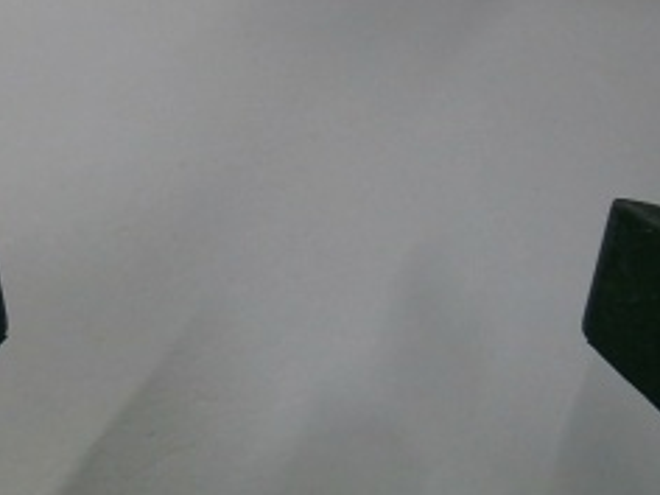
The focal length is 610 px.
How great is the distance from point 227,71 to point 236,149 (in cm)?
3.6

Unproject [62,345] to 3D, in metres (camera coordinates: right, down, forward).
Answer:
(-0.061, 0.022, 0.132)

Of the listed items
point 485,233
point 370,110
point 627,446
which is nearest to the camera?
point 627,446

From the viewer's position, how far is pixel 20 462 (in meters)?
0.116

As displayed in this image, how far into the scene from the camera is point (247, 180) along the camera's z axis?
166mm

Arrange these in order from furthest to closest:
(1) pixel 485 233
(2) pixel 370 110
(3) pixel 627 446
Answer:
(2) pixel 370 110, (1) pixel 485 233, (3) pixel 627 446

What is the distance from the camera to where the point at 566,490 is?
0.403ft

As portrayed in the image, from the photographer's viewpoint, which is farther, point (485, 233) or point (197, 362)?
point (485, 233)

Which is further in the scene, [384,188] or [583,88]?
[583,88]

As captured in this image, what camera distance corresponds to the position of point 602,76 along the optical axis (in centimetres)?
20.1

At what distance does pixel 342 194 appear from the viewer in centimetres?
16.4

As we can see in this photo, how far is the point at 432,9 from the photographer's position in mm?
220

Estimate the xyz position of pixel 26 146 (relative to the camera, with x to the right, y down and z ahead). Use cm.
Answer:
(-8.9, -3.0, 16.8)

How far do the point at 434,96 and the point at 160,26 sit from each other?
3.86 inches

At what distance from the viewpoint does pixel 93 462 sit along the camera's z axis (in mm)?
117

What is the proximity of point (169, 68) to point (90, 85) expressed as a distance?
0.085 ft

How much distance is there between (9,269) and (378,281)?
0.091 meters

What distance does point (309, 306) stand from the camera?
143mm

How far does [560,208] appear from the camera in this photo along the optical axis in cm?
16.7

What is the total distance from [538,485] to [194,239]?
0.093 meters

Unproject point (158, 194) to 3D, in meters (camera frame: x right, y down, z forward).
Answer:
(-0.047, -0.014, 0.160)

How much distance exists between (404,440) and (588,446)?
0.036 meters

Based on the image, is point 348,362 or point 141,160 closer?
point 348,362
